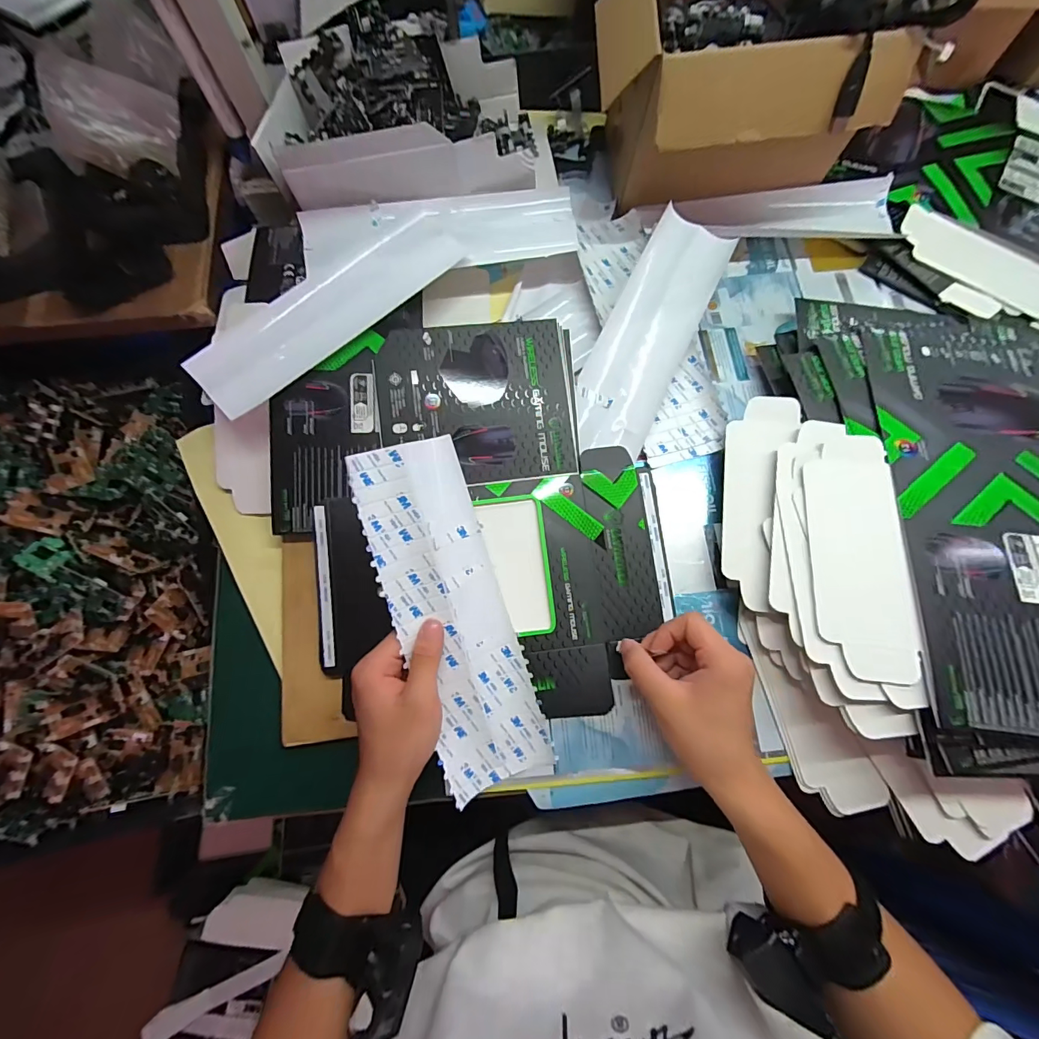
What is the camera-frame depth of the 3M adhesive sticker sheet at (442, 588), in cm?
35.5
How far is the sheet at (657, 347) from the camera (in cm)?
44.4
